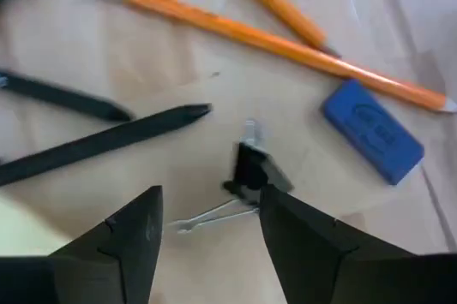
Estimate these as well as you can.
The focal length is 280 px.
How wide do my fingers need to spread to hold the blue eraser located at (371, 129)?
2 cm
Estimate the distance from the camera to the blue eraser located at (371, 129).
13 cm
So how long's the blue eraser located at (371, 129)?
5 cm
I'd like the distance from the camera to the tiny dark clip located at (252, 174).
13 cm
